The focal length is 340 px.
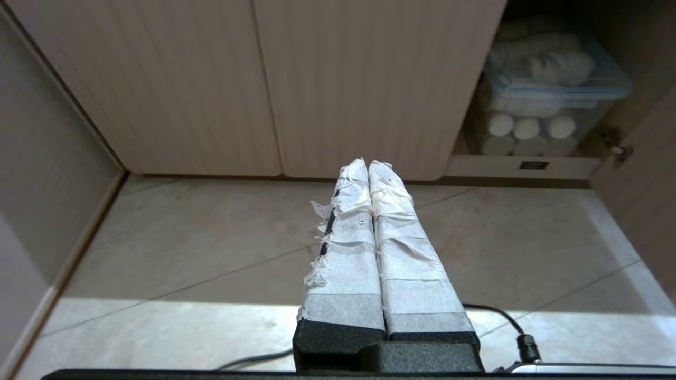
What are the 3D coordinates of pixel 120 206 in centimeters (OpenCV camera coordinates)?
(-58.5, 2.7, 90.8)

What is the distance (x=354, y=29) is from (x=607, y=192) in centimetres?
74.2

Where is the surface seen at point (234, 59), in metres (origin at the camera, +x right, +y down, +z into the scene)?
(-0.197, -0.255, 0.639)

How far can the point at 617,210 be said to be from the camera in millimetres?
821

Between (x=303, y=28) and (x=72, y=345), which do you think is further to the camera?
(x=72, y=345)

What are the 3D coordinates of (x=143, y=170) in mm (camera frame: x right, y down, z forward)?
(-524, -68, 908)

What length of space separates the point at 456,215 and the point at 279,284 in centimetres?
48.3

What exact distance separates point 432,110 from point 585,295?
53.8cm

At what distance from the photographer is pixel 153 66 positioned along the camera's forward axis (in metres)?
0.655

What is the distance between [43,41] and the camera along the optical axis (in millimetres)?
625

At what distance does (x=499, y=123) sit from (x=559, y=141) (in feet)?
0.584

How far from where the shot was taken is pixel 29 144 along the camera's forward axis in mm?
678

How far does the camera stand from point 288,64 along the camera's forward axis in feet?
2.115

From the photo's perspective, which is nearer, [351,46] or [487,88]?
[351,46]

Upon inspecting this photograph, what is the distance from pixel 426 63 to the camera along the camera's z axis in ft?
2.092

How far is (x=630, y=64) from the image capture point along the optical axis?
77.7 cm

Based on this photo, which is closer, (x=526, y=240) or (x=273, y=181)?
(x=526, y=240)

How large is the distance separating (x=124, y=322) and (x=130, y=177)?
0.435 m

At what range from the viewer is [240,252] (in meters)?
0.828

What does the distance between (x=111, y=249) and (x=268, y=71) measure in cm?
57.9

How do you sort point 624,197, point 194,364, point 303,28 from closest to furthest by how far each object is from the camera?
point 303,28 < point 194,364 < point 624,197

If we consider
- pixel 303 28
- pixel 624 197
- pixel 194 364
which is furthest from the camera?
pixel 624 197

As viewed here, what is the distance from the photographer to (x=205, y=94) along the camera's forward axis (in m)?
0.703
